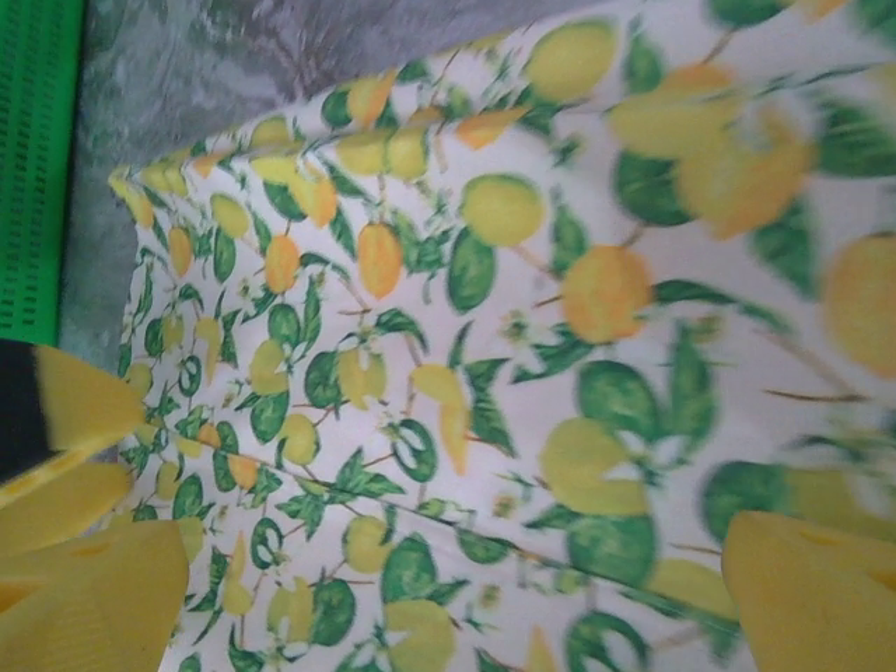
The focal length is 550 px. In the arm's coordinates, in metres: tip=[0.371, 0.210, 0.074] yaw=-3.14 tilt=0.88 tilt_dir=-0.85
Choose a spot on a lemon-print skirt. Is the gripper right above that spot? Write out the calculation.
Lemon-print skirt: at (529, 301)
Spot straight below the gripper: (591, 508)
Error right in the picture ≈ -0.013 m
Error up in the picture ≈ 0.054 m
Picture right, in the arm's axes = (cos(yaw), sin(yaw)) = (cos(-3.14), sin(-3.14)) = (-1.000, -0.002)
Picture up, in the arm's axes = (-sin(yaw), cos(yaw)) = (0.002, -1.000)
Move = error right × picture right + error up × picture up = -0.013 × (-1.000, -0.002) + 0.054 × (0.002, -1.000) = (0.013, -0.054) m
Goal = tip + move = (0.371, 0.210) + (0.013, -0.054) = (0.384, 0.156) m
Distance to move = √(0.013² + (-0.054)²) = 0.056 m
Lined up (within 0.02 m)? 0.056 ≥ 0.02, so no
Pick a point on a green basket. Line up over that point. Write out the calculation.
Green basket: at (38, 28)
Spot straight below the gripper: (591, 508)
Error right in the picture ≈ -0.342 m
Error up in the picture ≈ 0.286 m
Picture right, in the arm's axes = (cos(yaw), sin(yaw)) = (cos(-3.14), sin(-3.14)) = (-1.000, -0.002)
Picture up, in the arm's axes = (-sin(yaw), cos(yaw)) = (0.002, -1.000)
Move = error right × picture right + error up × picture up = -0.342 × (-1.000, -0.002) + 0.286 × (0.002, -1.000) = (0.343, -0.285) m
Goal = tip + move = (0.371, 0.210) + (0.343, -0.285) = (0.714, -0.075) m
Distance to move = √(0.343² + (-0.285)²) = 0.446 m
Lined up already (within 0.02 m)? 0.446 ≥ 0.02, so no
